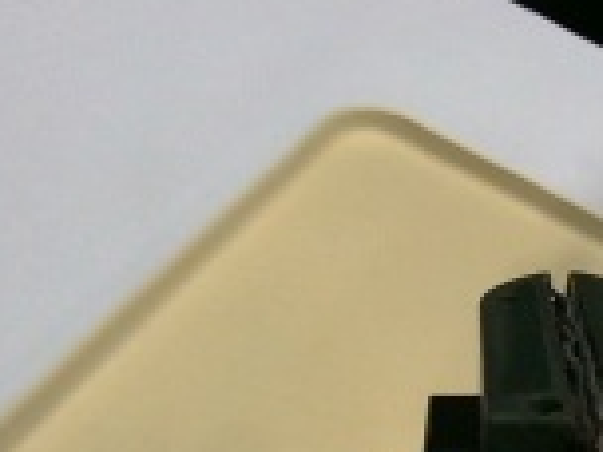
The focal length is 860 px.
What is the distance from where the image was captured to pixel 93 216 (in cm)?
38.2

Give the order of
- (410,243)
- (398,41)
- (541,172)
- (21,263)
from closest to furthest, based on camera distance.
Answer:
(21,263) < (410,243) < (541,172) < (398,41)

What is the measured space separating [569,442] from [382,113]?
380 mm

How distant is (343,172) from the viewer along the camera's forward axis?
1.393 ft

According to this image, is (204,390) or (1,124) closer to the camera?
(204,390)

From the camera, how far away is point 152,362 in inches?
12.97

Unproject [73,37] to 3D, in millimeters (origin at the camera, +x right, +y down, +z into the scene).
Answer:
(-108, -91, 468)

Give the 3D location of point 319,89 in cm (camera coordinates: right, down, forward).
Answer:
(1.2, -7.2, 47.5)

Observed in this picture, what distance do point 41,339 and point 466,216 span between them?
197mm

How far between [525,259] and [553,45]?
20.9 cm

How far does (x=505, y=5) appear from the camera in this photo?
1.899ft

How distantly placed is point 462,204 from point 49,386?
21.0cm

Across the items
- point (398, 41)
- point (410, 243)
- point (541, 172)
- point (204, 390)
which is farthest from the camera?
point (398, 41)

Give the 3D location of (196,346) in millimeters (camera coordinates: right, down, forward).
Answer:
(-38, 46, 337)

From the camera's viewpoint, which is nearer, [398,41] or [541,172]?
[541,172]

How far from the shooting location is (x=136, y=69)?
0.46 metres

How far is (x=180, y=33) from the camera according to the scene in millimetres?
489

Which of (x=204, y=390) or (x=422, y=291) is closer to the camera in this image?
(x=204, y=390)

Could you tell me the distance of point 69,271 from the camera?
1.174 ft

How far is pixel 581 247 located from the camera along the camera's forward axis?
0.41m

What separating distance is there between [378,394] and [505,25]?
12.45 inches

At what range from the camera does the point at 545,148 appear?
0.47m

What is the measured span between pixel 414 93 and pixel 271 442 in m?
0.24
